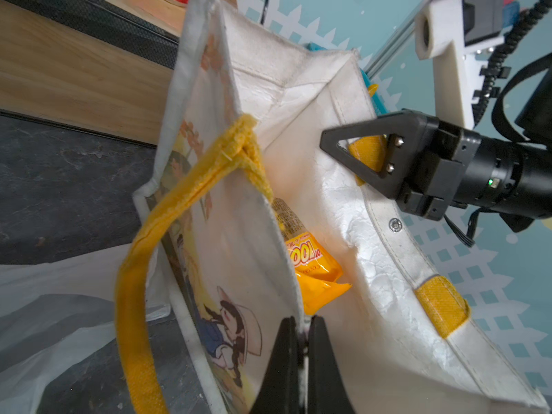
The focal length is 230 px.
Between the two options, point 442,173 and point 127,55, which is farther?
point 127,55

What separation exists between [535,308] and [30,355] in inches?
32.53

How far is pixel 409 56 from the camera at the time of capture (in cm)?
62.3

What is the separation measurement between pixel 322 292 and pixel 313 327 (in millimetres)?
104

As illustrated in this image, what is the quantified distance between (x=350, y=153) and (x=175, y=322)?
25.2 centimetres

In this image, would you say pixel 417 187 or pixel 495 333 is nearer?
pixel 417 187

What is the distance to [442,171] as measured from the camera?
0.483 feet

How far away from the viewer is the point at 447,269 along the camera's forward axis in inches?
23.51

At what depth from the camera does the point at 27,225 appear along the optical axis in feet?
0.82

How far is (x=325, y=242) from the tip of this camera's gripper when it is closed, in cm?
12.3

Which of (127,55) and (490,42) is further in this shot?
(127,55)

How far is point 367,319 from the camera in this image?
0.636ft

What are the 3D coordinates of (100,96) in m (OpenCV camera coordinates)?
(-0.224, -0.135, 0.326)

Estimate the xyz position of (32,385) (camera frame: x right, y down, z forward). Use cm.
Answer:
(-19.0, 13.2, 21.2)

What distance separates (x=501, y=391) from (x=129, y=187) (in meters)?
0.40

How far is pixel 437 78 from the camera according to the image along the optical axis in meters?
0.17

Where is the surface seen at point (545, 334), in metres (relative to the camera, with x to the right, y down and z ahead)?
(0.599, 0.266, 0.455)

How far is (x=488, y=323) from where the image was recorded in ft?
1.75

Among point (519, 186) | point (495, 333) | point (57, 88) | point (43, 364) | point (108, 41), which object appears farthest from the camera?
point (495, 333)

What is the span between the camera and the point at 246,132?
0.09 metres

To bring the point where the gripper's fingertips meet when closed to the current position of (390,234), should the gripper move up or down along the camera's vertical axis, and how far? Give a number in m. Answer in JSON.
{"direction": "up", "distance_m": 0.025}

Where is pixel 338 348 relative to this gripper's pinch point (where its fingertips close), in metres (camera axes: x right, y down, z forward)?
(0.049, 0.075, 0.118)

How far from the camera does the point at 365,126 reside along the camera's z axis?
0.18 meters

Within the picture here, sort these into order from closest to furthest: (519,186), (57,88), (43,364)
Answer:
(519,186) < (43,364) < (57,88)

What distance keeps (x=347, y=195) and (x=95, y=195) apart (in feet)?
0.92

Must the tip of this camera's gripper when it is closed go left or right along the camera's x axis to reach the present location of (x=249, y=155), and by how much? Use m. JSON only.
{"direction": "left", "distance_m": 0.020}

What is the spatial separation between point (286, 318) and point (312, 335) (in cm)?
1.6
